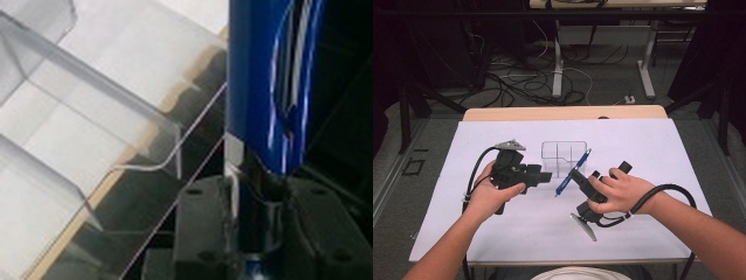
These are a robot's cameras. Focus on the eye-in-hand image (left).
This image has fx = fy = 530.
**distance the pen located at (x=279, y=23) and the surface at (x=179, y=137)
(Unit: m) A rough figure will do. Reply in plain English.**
About 0.12 m.

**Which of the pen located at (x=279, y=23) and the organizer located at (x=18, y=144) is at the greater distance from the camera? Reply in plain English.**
That's the organizer.

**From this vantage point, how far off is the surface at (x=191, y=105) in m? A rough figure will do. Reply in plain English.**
0.20 m.

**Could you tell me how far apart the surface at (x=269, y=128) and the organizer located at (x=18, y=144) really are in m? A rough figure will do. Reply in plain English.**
That's roughly 0.14 m.

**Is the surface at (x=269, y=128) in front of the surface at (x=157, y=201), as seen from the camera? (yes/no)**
yes

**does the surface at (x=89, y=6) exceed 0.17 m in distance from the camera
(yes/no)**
yes

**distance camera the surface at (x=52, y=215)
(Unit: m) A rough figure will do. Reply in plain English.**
Its depth is about 0.18 m.

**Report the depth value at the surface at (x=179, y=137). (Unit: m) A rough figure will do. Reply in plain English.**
Somewhere near 0.20 m.

